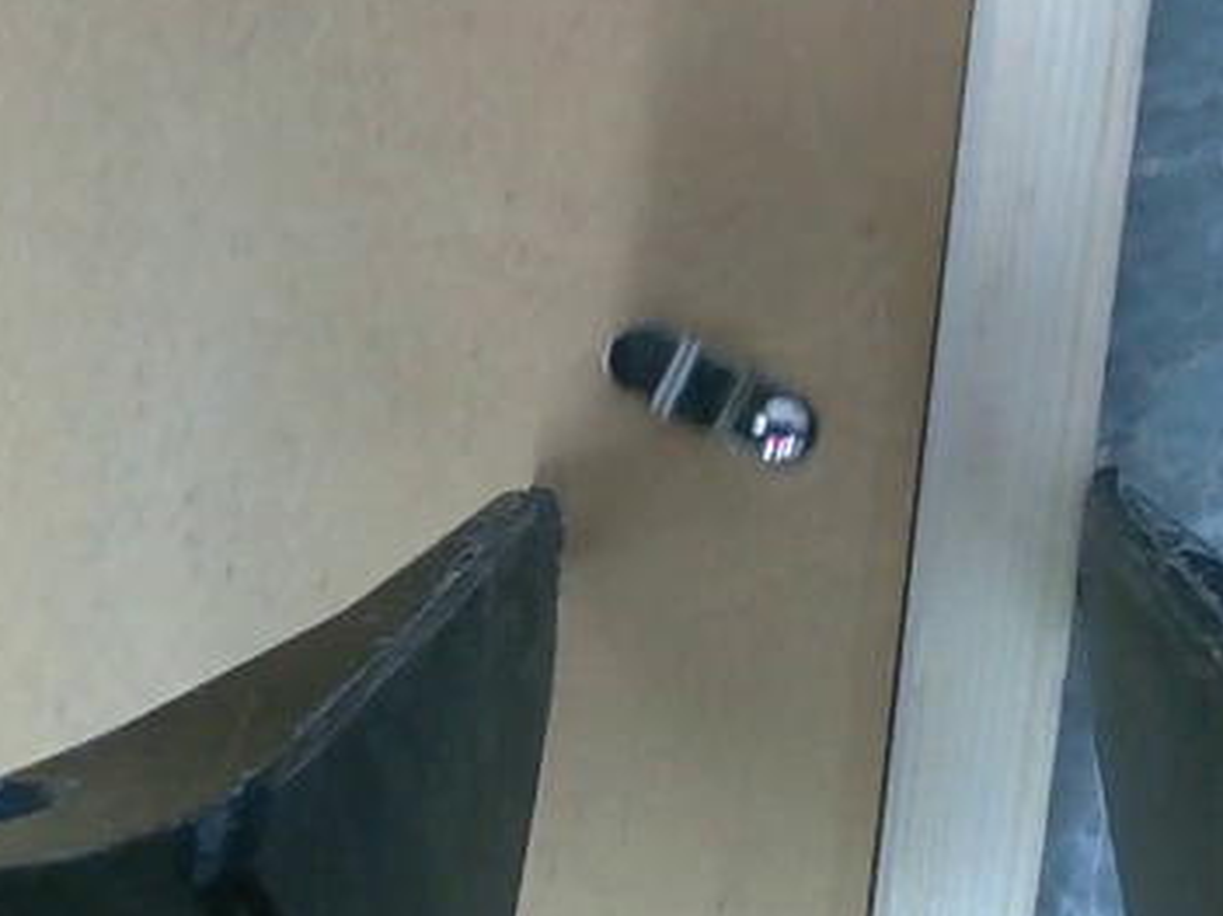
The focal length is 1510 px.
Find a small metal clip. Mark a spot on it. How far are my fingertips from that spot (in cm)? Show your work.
Where the fingertips would meet: pixel (815, 520), depth ≈ 15.0 cm
Small metal clip: pixel (712, 395), depth ≈ 15.6 cm
Forward = object depth - fingertip depth = 15.6 - 15.0 = 0.6 cm
Right of the fingertips ≈ -1.1 cm
Down from the fingertips ≈ -1.2 cm
Straight-line distance = sqrt(forward^2 + right^2 + down^2) = sqrt(0.6^2 + (-1.1)^2 + (-1.2)^2) = 1.7 cm
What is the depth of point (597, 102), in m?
0.15
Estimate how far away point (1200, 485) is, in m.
0.17
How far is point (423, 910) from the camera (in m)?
0.10
